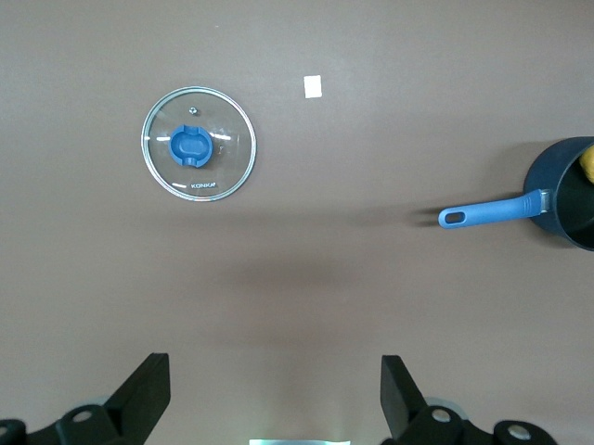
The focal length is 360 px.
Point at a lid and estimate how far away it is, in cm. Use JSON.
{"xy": [199, 136], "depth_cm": 50.7}
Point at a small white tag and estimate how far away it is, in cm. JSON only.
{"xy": [312, 82], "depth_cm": 53.6}
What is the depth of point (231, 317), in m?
0.624
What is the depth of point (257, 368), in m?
0.649
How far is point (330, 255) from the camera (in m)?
0.602
